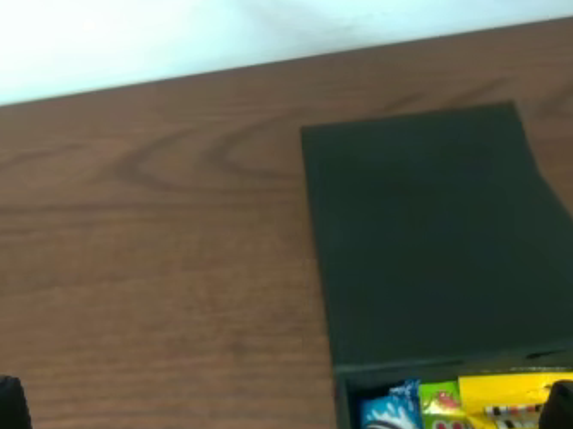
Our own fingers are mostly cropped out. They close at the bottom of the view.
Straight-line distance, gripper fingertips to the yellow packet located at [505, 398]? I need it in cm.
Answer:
32cm
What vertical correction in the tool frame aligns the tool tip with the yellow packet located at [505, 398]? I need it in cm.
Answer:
20cm down
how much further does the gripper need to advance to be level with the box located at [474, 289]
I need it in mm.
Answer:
251mm
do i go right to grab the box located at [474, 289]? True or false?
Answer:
True
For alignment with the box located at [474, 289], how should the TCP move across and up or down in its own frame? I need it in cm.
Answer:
14cm right, then 14cm down
